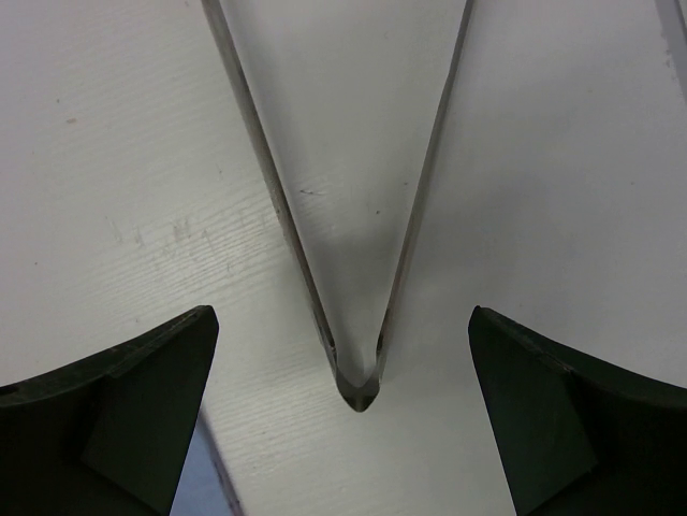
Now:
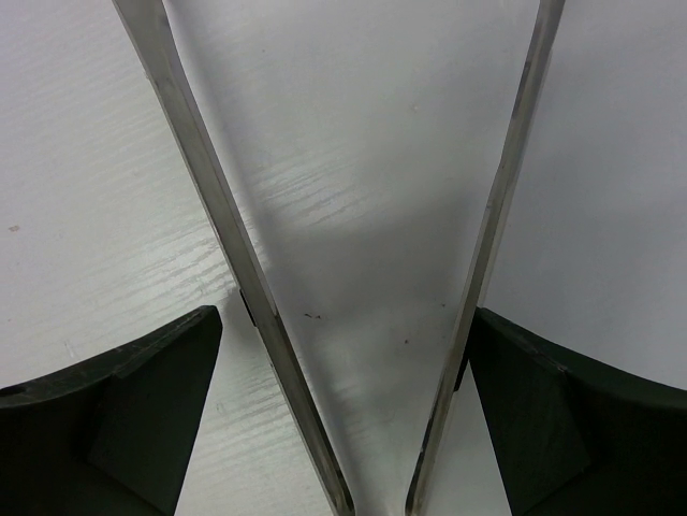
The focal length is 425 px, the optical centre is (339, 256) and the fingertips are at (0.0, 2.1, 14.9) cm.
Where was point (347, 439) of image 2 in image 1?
[330, 277]
